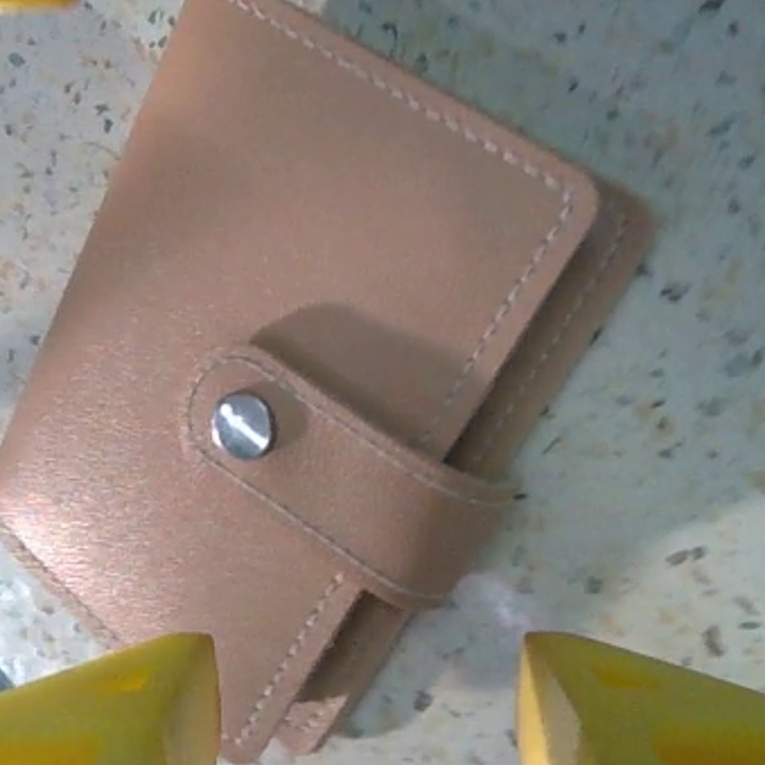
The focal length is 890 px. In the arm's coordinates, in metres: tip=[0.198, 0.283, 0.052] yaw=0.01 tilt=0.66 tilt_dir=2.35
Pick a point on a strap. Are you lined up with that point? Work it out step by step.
Strap: pixel (350, 488)
Where the gripper would land if lowered vertically: (507, 579)
Gap right in the picture ≈ -0.014 m
Gap up in the picture ≈ 0.015 m
Picture right, in the arm's axes = (cos(yaw), sin(yaw)) = (cos(0.01), sin(0.01)) = (1.000, 0.010)
Picture up, in the arm's axes = (-sin(yaw), cos(yaw)) = (-0.010, 1.000)
Move = gap right × picture right + gap up × picture up = -0.014 × (1.000, 0.010) + 0.015 × (-0.010, 1.000) = (-0.014, 0.015) m
Goal = tip + move = (0.198, 0.283) + (-0.014, 0.015) = (0.184, 0.298) m
Distance to move = √((-0.014)² + 0.015²) = 0.021 m
Lined up (within 0.02 m)? 0.021 ≥ 0.02, so no
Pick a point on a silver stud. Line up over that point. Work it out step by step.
Silver stud: pixel (240, 425)
Where the gripper would land if lowered vertically: (507, 579)
Gap right in the picture ≈ -0.030 m
Gap up in the picture ≈ 0.023 m
Picture right, in the arm's axes = (cos(yaw), sin(yaw)) = (cos(0.01), sin(0.01)) = (1.000, 0.010)
Picture up, in the arm's axes = (-sin(yaw), cos(yaw)) = (-0.010, 1.000)
Move = gap right × picture right + gap up × picture up = -0.030 × (1.000, 0.010) + 0.023 × (-0.010, 1.000) = (-0.030, 0.023) m
Goal = tip + move = (0.198, 0.283) + (-0.030, 0.023) = (0.168, 0.306) m
Distance to move = √((-0.030)² + 0.023²) = 0.038 m
Lined up before the move (within 0.02 m)? 0.038 ≥ 0.02, so no
